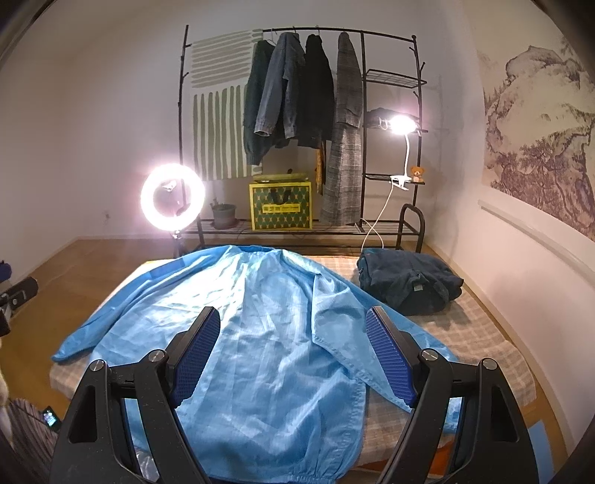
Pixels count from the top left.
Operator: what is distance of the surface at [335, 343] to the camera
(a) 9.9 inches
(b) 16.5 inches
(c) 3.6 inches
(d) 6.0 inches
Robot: b
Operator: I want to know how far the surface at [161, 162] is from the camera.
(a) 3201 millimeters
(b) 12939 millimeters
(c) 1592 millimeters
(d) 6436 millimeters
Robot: c
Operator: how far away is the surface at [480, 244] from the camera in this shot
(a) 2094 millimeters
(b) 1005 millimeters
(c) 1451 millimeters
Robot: b
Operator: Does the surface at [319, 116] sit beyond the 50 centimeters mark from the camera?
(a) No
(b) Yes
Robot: b
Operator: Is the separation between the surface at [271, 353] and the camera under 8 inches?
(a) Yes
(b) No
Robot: b
